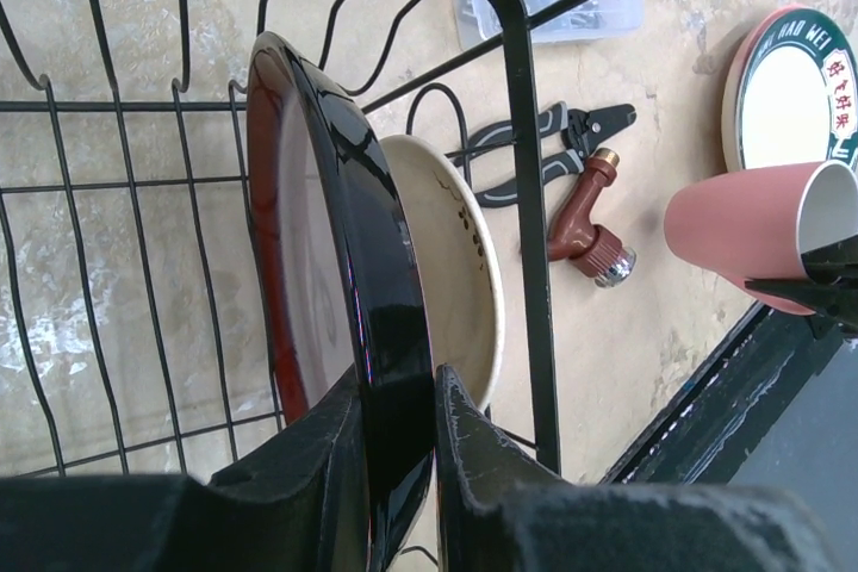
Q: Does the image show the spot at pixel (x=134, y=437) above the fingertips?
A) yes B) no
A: B
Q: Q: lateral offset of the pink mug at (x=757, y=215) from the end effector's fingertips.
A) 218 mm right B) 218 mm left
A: A
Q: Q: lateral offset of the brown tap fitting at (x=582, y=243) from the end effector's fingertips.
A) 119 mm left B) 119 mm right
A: B
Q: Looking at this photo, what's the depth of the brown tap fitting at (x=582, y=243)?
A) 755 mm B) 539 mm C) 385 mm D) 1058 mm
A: C
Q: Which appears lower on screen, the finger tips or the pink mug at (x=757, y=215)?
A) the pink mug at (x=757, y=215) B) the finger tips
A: B
